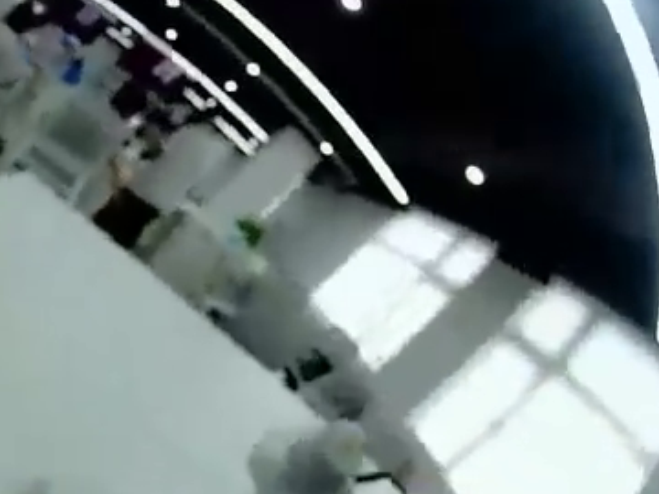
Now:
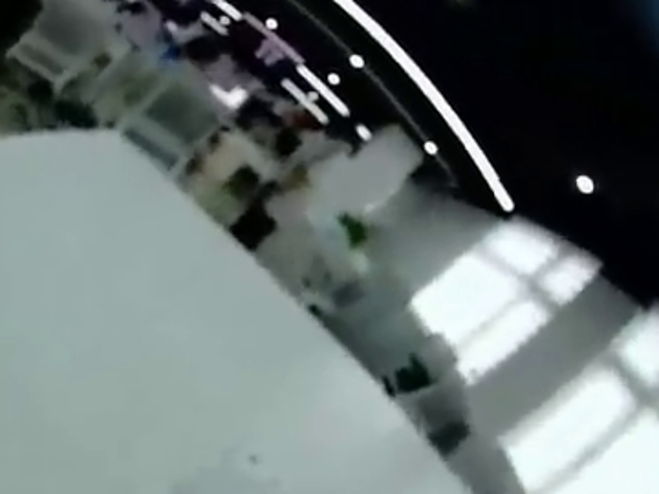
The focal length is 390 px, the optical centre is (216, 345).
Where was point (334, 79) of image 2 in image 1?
[231, 86]
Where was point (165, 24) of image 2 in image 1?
[68, 38]
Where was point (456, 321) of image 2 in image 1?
[355, 310]
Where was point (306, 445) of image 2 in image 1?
[205, 423]
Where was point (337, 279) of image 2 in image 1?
[238, 280]
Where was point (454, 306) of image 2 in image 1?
[354, 296]
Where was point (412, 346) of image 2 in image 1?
[313, 337]
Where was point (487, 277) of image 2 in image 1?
[385, 266]
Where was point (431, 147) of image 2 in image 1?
[327, 148]
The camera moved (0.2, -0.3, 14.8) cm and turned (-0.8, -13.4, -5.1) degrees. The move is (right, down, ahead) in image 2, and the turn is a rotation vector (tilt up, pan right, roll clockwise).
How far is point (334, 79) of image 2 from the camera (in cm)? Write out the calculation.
Same point in image 1: (231, 86)
Lens distortion: too large to triangulate
Estimated depth ≈ 418.2 cm
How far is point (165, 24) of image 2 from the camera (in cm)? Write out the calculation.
Same point in image 1: (68, 38)
Lens distortion: too large to triangulate
Estimated depth ≈ 229.6 cm
